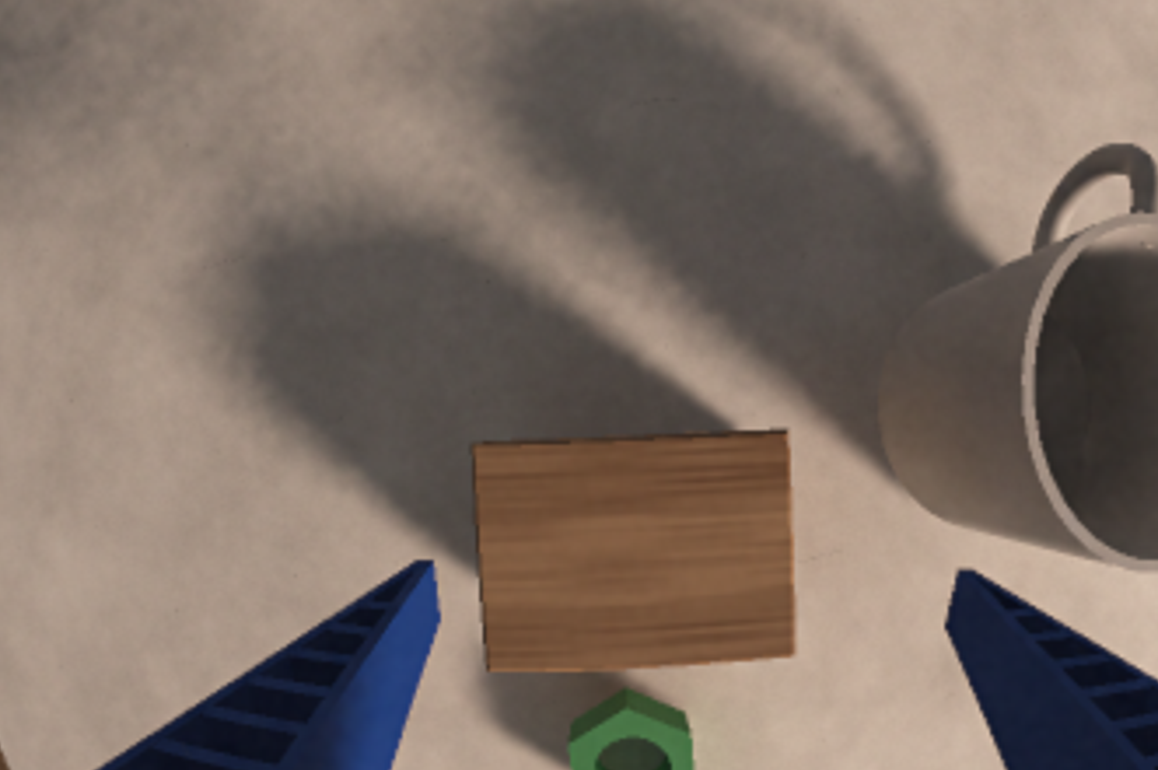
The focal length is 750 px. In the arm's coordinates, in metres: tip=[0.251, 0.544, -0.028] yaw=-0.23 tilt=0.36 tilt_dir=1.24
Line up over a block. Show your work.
Block: pixel (634, 551)
Spot straight below the gripper: (680, 562)
Offset right in the image ≈ -0.011 m
Offset up in the image ≈ 0.003 m
Image right, in the arm's axes = (cos(yaw), sin(yaw)) = (cos(-0.23), sin(-0.23)) = (0.974, -0.228)
Image up, in the arm's axes = (-sin(yaw), cos(yaw)) = (0.228, 0.974)
Move = offset right × image right + offset up × image up = -0.011 × (0.974, -0.228) + 0.003 × (0.228, 0.974) = (-0.010, 0.005) m
Goal = tip + move = (0.251, 0.544) + (-0.010, 0.005) = (0.241, 0.549) m
Length of the move = √((-0.010)² + 0.005²) = 0.011 m
Lined up before the move (within 0.02 m)? 0.011 < 0.02, so yes
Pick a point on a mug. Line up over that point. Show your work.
Mug: pixel (1107, 383)
Spot straight below the gripper: (680, 562)
Offset right in the image ≈ 0.156 m
Offset up in the image ≈ 0.051 m
Image right, in the arm's axes = (cos(yaw), sin(yaw)) = (cos(-0.23), sin(-0.23)) = (0.974, -0.228)
Image up, in the arm's axes = (-sin(yaw), cos(yaw)) = (0.228, 0.974)
Move = offset right × image right + offset up × image up = 0.156 × (0.974, -0.228) + 0.051 × (0.228, 0.974) = (0.164, 0.014) m
Goal = tip + move = (0.251, 0.544) + (0.164, 0.014) = (0.415, 0.558) m
Length of the move = √(0.164² + 0.014²) = 0.165 m
Lined up before the move (within 0.02 m)? 0.165 ≥ 0.02, so no
